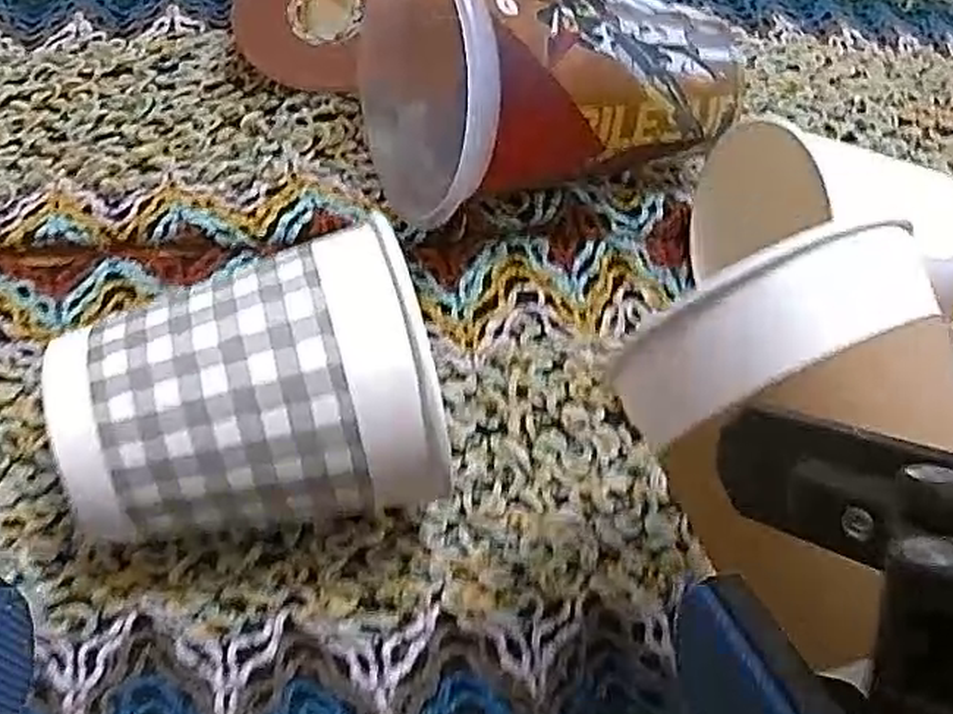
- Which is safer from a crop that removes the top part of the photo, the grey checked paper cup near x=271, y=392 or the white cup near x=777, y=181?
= the grey checked paper cup
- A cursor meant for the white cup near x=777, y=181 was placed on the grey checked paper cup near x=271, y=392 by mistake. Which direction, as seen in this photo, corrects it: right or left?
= right
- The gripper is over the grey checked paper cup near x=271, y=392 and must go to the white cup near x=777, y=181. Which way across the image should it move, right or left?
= right
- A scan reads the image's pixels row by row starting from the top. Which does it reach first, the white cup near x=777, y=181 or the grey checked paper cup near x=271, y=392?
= the white cup
